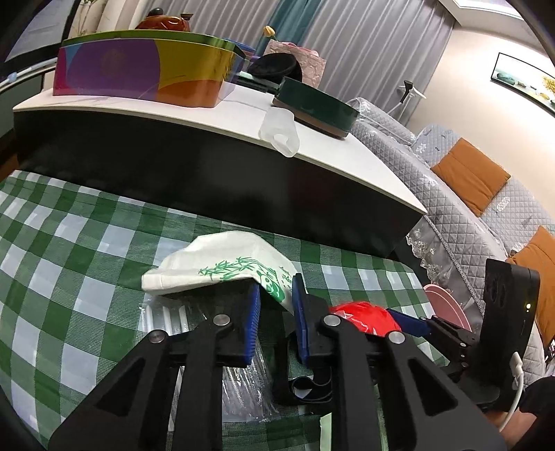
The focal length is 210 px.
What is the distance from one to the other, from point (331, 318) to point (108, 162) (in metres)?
0.225

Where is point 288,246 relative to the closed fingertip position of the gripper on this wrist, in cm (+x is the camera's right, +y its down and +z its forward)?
(1.2, -1.2, 10.2)

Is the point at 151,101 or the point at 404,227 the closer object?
the point at 151,101

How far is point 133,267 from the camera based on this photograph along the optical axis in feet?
0.475

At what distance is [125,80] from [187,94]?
73 mm

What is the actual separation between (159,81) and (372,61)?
222.2cm

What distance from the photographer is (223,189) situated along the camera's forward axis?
0.632 ft

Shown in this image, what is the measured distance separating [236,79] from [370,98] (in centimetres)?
205.7

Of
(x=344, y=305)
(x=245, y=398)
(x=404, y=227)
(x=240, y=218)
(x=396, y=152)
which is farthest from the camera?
(x=396, y=152)

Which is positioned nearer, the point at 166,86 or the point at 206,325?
the point at 206,325

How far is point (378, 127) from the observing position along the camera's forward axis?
1416 mm

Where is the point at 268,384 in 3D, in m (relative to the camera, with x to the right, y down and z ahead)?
(-0.006, 0.113, 0.122)

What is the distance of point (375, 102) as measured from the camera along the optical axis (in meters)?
1.766

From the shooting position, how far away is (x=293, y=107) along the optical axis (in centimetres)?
27.9

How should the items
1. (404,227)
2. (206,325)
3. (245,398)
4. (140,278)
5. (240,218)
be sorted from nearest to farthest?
(206,325)
(245,398)
(140,278)
(240,218)
(404,227)

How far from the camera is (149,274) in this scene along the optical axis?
0.353 feet

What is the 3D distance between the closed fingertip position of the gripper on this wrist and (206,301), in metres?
0.065

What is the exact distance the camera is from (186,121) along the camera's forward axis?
0.145 meters

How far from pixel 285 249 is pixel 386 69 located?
2316 millimetres

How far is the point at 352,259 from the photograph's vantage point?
0.262 metres

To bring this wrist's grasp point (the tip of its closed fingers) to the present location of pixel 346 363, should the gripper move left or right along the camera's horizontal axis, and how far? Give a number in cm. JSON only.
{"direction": "right", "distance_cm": 2.2}

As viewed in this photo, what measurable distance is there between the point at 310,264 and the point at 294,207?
0.219 ft

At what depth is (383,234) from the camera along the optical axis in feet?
0.845

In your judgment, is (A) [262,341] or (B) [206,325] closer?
(B) [206,325]

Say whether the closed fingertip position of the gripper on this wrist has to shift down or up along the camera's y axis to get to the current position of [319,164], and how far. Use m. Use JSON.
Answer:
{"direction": "up", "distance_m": 0.090}

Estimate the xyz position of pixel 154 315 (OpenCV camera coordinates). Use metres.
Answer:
(-0.089, 0.065, 0.127)

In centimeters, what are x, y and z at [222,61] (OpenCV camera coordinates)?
(-5.3, -15.8, 15.5)
